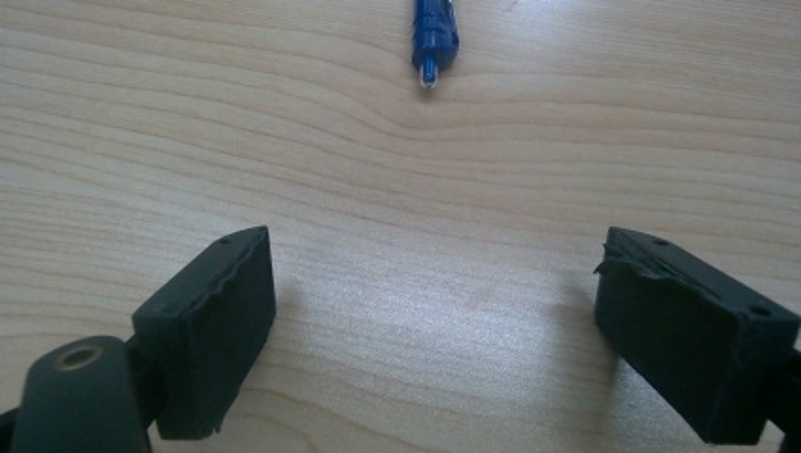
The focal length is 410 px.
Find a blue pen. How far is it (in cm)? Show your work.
Position in the image: (435, 51)
Endpoints: (414, 44), (458, 44)
Size in the image = 458 − 414 = 44 px
Actual size ≈ 1.5 cm
Depth = focal length × actual size ÷ size in the image = 410 × 1.5 ÷ 44 = 14.0 cm
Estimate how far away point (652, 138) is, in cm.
13.1
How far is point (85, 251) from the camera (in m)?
0.111
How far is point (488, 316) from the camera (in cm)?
10.4
